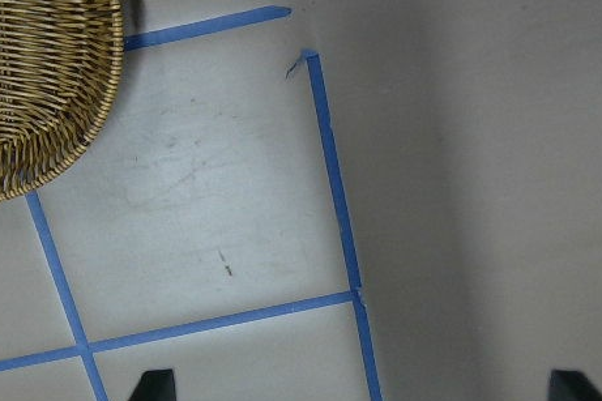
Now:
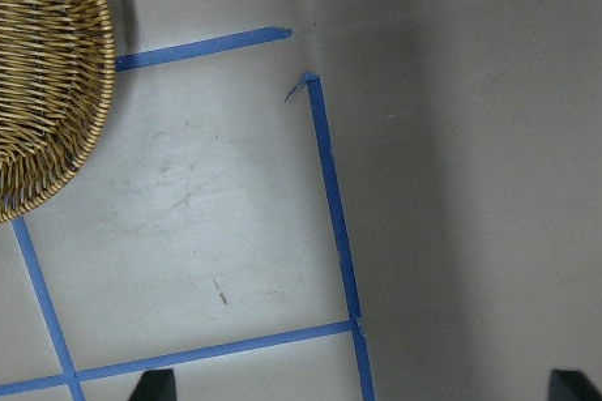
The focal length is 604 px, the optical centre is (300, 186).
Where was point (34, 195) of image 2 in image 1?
[48, 169]
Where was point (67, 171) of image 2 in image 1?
[79, 146]
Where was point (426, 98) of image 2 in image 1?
[421, 73]
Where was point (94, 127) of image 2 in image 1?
[104, 103]
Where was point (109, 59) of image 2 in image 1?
[117, 37]
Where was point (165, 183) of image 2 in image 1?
[172, 158]
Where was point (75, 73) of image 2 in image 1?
[85, 53]
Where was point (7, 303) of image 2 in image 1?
[22, 277]
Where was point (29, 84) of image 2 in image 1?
[41, 64]
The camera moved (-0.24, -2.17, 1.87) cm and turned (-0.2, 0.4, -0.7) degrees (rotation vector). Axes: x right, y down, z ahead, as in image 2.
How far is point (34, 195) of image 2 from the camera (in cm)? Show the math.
Same point in image 1: (48, 169)
Lens distortion: small
With the camera's turn undone = (48, 169) rotated by (0.2, -0.4, 0.7) degrees = (43, 164)
Parallax in y = 164 - 195 = -31 px
Pixels from centre = 164 - 186 = -22 px
Depth = (focal length * move down - pixels from centre * move ahead) / parallax = (604 * (-2.17) - (-22) * 1.87) / (-31) = (-1310.68 - (-41.14)) / (-31) = -1269.54 / (-31) = 41.0 cm
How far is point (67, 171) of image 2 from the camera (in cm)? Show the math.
Same point in image 1: (79, 146)
Lens distortion: small
With the camera's turn undone = (79, 146) rotated by (0.2, -0.4, 0.7) degrees = (75, 141)
Parallax in y = 141 - 171 = -30 px
Pixels from centre = 141 - 186 = -45 px
Depth = (focal length * move down - pixels from centre * move ahead) / parallax = (604 * (-2.17) - (-45) * 1.87) / (-30) = (-1310.68 - (-84.15)) / (-30) = -1226.53 / (-30) = 40.9 cm
